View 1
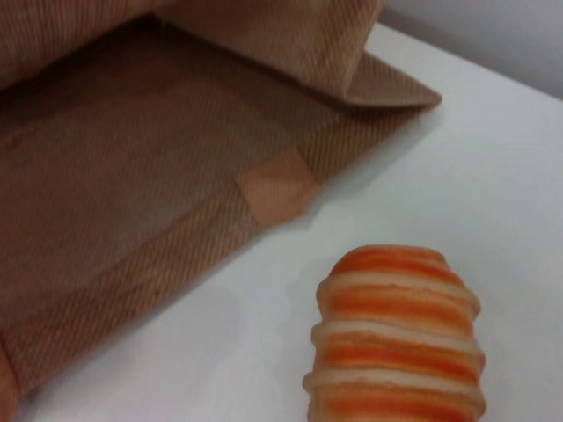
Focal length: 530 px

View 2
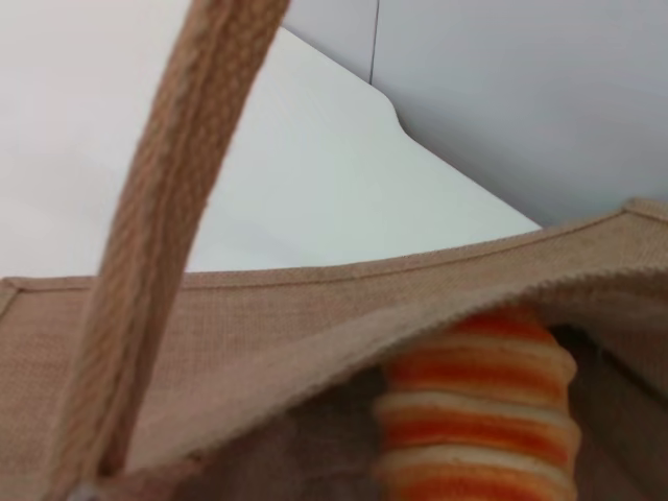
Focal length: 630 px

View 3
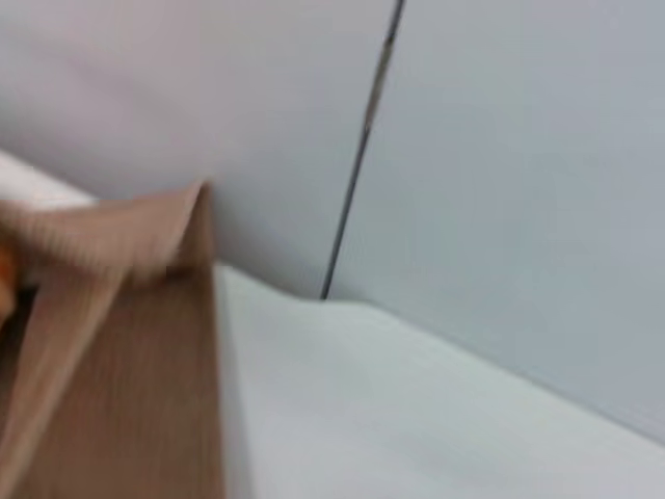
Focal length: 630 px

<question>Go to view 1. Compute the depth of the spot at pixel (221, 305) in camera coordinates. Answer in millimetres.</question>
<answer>Estimated at 234 millimetres.</answer>
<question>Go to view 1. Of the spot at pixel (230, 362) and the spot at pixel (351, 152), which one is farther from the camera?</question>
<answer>Looks like the spot at pixel (351, 152).</answer>
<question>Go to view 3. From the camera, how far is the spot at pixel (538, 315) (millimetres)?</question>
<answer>The depth is 354 millimetres.</answer>
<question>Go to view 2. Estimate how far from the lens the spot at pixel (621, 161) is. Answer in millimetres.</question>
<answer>It's 384 millimetres away.</answer>
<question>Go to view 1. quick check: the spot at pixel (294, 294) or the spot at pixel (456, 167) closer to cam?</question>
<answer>Looks like the spot at pixel (294, 294).</answer>
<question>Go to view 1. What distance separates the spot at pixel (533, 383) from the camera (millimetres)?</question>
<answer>About 217 millimetres from the camera.</answer>
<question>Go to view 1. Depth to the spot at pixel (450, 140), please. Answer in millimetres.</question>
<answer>287 millimetres from the camera.</answer>
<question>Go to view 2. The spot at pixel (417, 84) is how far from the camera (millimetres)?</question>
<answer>The depth is 502 millimetres.</answer>
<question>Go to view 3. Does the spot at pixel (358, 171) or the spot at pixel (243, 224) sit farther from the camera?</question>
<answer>The spot at pixel (243, 224), it's more distant.</answer>
